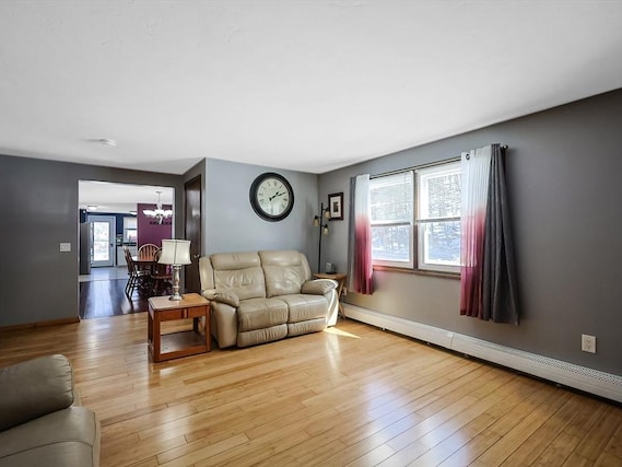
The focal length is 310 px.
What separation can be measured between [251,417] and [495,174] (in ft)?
9.43

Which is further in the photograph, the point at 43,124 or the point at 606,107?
the point at 43,124

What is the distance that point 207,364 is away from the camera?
9.65ft

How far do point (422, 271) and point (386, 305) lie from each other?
0.74 metres

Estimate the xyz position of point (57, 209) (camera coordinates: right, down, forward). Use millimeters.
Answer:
(-3571, -339, 4296)

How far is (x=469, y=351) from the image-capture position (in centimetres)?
308

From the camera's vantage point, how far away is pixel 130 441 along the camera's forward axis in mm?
1818

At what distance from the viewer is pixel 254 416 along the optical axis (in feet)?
6.87

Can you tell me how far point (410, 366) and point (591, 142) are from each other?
7.79ft

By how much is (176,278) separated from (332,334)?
6.54 ft

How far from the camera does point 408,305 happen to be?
3755 millimetres

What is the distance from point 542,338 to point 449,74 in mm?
2302

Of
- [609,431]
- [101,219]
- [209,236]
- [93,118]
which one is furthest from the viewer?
[101,219]

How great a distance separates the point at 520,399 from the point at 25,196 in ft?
19.5

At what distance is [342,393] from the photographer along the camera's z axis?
94.4 inches

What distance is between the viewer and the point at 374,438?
1865 mm

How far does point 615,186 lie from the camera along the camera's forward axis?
2.27 metres

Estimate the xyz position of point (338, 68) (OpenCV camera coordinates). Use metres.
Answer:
(0.18, -1.06, 1.98)

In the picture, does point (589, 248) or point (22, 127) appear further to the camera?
point (22, 127)

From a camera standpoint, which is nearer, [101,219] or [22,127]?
[22,127]

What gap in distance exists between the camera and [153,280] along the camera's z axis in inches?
267

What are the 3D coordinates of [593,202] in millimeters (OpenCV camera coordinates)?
(2176, -237, 2380)

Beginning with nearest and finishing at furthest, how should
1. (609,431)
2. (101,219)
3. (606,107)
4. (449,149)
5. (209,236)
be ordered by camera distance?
(609,431) < (606,107) < (449,149) < (209,236) < (101,219)
